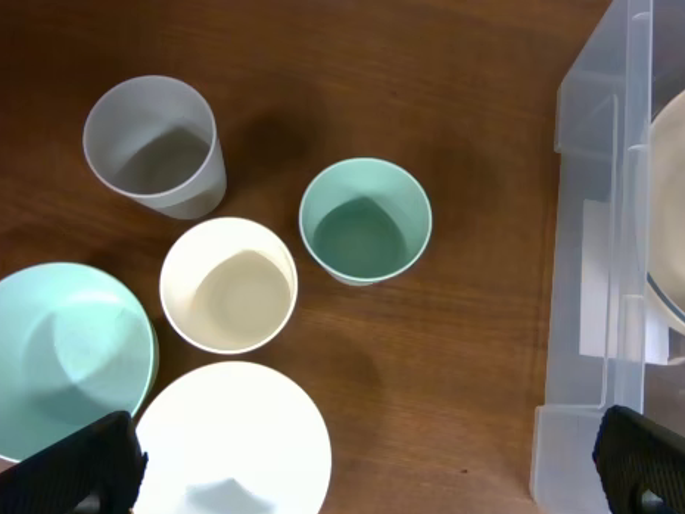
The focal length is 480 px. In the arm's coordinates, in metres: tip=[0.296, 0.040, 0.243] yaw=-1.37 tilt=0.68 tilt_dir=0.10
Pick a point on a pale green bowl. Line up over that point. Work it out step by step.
Pale green bowl: at (53, 343)
Spot straight below the gripper: (343, 391)
Gap right in the picture ≈ -0.203 m
Gap up in the picture ≈ 0.031 m
Picture right, in the arm's axes = (cos(yaw), sin(yaw)) = (cos(-1.37), sin(-1.37)) = (0.199, -0.980)
Picture up, in the arm's axes = (-sin(yaw), cos(yaw)) = (0.980, 0.199)
Move = gap right · picture right + gap up · picture up = -0.203 · (0.199, -0.980) + 0.031 · (0.980, 0.199) = (-0.010, 0.205) m
New position = tip + move = (0.296, 0.040) + (-0.010, 0.205) = (0.286, 0.245) m
Length of the move = √((-0.010)² + 0.205²) = 0.205 m
Lined up before moving (within 0.02 m)? 0.205 ≥ 0.02, so no
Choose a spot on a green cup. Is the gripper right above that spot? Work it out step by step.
Green cup: at (364, 205)
Spot straight below the gripper: (343, 391)
Gap right in the picture ≈ 0.012 m
Gap up in the picture ≈ 0.134 m
Picture right, in the arm's axes = (cos(yaw), sin(yaw)) = (cos(-1.37), sin(-1.37)) = (0.199, -0.980)
Picture up, in the arm's axes = (-sin(yaw), cos(yaw)) = (0.980, 0.199)
Move = gap right · picture right + gap up · picture up = 0.012 · (0.199, -0.980) + 0.134 · (0.980, 0.199) = (0.134, 0.015) m
New position = tip + move = (0.296, 0.040) + (0.134, 0.015) = (0.430, 0.055) m
Length of the move = √(0.134² + 0.015²) = 0.135 m
Lined up (within 0.02 m)? 0.135 ≥ 0.02, so no
